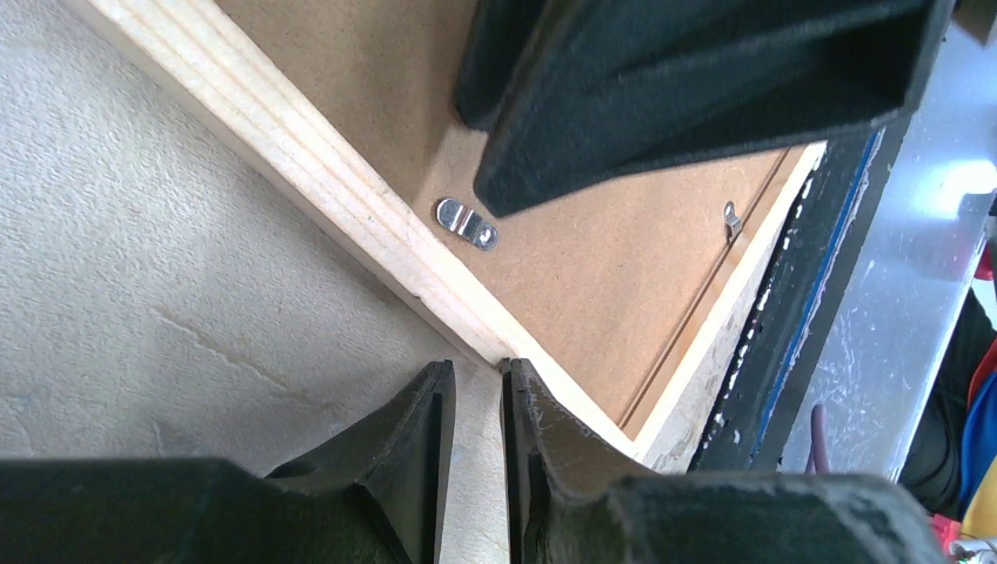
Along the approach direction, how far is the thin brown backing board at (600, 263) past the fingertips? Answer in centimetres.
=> approximately 4.6 centimetres
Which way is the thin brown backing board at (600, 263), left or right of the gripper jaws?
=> right
